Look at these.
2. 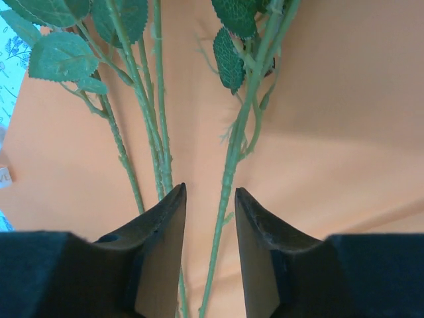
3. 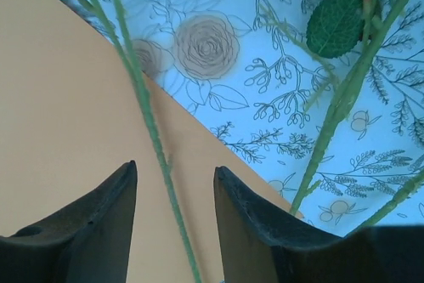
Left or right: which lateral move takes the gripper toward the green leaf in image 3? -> right
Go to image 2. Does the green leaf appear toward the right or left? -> left
